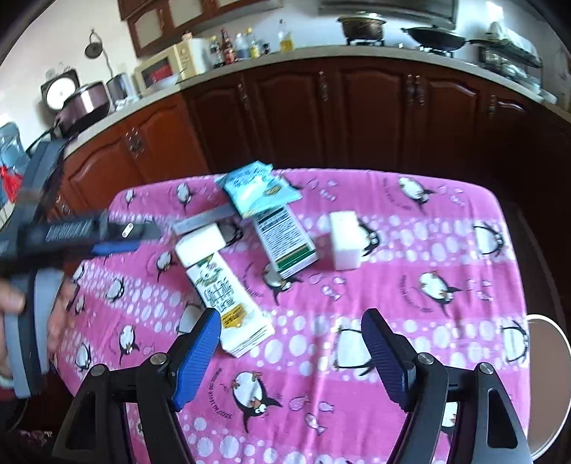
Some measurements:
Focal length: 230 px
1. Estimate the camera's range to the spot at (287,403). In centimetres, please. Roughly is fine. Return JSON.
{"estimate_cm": 16}
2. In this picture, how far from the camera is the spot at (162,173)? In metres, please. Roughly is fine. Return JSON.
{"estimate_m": 1.04}
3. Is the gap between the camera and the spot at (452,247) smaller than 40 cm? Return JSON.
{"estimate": true}
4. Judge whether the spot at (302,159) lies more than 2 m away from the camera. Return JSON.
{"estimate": false}
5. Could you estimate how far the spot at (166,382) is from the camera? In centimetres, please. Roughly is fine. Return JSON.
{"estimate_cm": 6}
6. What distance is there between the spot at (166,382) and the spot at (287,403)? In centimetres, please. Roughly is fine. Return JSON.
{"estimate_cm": 15}
